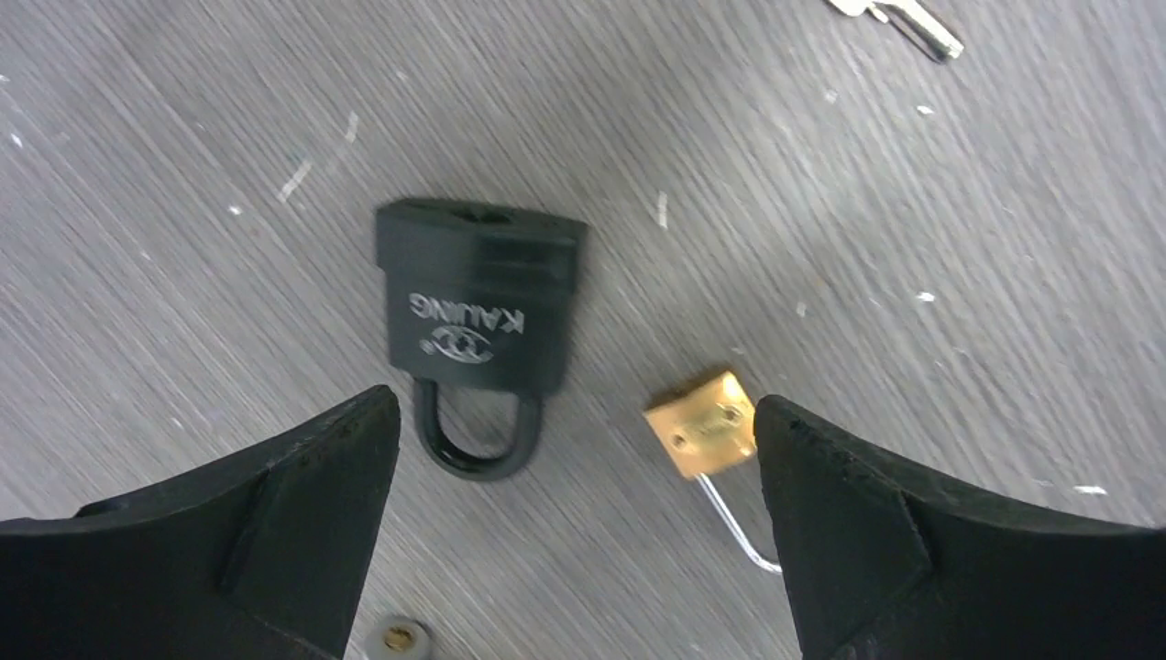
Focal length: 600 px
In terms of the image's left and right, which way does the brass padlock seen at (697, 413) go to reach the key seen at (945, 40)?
right
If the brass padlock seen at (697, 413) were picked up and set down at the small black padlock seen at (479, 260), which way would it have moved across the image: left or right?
left
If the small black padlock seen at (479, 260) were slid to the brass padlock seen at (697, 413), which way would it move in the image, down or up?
down
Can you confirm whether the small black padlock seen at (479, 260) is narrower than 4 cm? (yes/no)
No.
